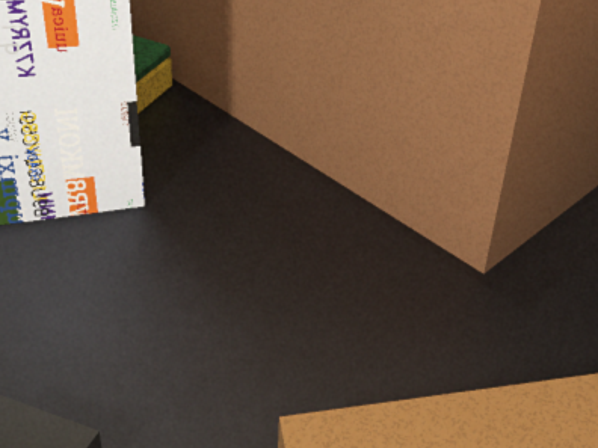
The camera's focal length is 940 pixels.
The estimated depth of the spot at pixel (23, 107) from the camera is 390 mm.
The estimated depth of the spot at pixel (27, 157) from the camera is 406 mm.
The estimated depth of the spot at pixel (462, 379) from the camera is 363 mm.
